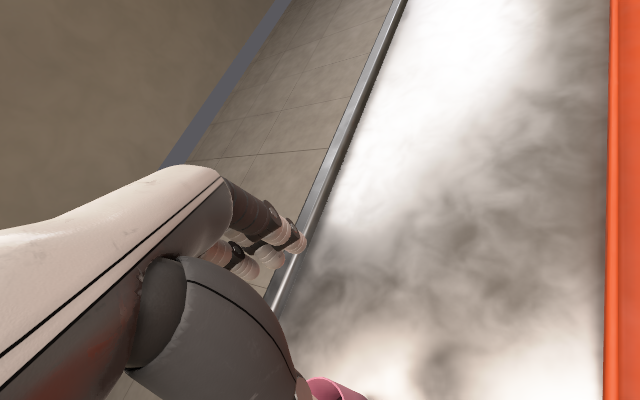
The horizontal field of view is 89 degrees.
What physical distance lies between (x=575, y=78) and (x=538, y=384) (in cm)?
43.4

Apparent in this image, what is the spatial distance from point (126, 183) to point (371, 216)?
3.514m

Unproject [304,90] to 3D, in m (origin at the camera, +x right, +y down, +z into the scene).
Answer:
(-0.136, -0.960, 2.854)

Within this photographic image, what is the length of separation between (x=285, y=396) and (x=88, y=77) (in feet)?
12.736

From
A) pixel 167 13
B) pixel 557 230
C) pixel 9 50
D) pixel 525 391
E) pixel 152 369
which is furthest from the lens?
pixel 167 13

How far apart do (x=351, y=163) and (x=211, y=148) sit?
2818mm

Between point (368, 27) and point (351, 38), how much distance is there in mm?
170

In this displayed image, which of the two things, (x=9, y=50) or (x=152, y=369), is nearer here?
(x=152, y=369)

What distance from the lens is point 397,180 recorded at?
0.557 m

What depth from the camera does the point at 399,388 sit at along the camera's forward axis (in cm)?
38.2

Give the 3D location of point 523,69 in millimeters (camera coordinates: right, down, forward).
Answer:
(343, -220, 549)

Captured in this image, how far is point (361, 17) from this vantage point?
3069 mm

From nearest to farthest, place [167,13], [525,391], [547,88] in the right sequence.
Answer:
1. [525,391]
2. [547,88]
3. [167,13]

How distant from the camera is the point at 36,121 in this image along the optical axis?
2.793 metres

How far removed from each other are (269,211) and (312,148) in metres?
2.124

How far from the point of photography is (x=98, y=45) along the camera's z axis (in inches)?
123.63

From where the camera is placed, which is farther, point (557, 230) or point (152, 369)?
point (557, 230)

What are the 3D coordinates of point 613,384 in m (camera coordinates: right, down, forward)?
(0.237, 0.149, 0.263)

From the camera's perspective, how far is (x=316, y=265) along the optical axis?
0.547 meters

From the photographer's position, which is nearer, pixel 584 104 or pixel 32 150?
pixel 584 104

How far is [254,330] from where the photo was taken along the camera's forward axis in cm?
10.4

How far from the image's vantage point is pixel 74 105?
9.847ft

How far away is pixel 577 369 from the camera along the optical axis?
31.2 cm
